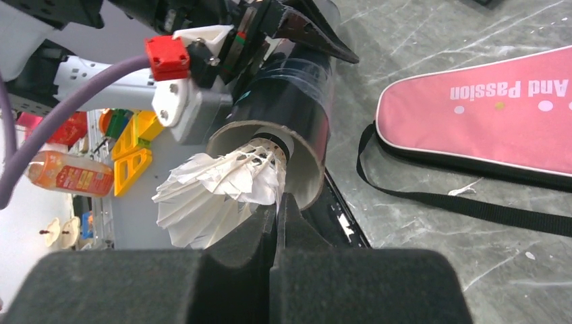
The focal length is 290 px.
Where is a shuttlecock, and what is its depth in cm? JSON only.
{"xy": [213, 188], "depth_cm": 12.2}
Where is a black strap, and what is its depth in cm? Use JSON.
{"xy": [554, 224], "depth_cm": 27.9}
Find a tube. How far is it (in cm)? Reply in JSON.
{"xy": [135, 63], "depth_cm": 16.1}
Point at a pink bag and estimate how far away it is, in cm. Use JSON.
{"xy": [477, 119], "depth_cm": 32.8}
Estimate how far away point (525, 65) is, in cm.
31.5
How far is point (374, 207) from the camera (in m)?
0.376
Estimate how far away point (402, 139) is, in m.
0.360
